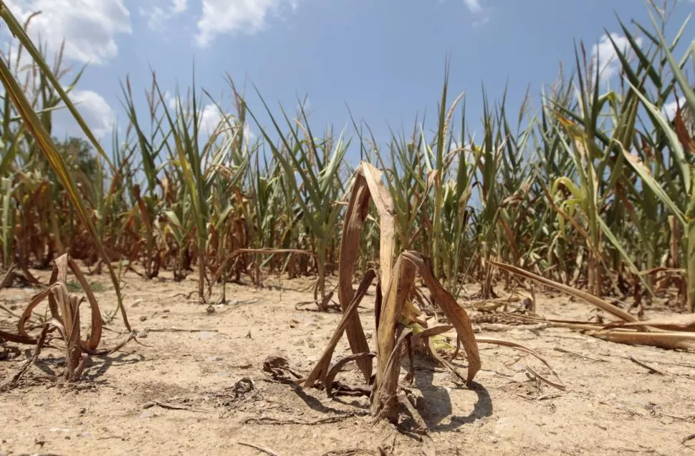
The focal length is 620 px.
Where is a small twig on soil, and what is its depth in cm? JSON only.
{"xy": [298, 421], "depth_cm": 86.2}
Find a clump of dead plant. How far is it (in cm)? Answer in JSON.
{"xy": [390, 312], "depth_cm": 81.2}
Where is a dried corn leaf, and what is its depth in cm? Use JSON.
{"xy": [348, 268], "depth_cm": 89.6}
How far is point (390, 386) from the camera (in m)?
0.816
